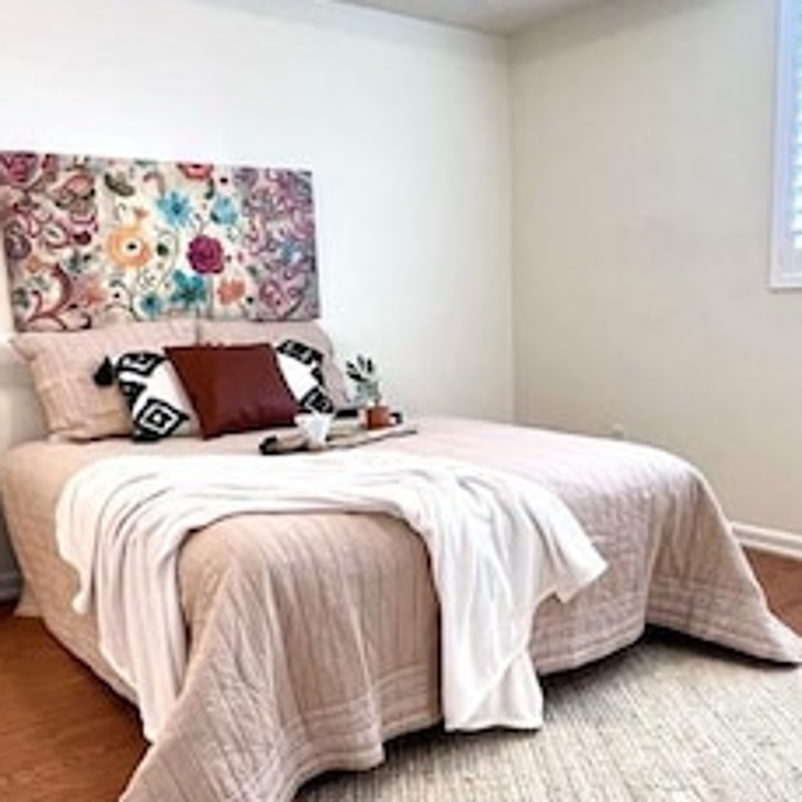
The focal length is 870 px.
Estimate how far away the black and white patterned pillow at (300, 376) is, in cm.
308.6
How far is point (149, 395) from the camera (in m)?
2.791
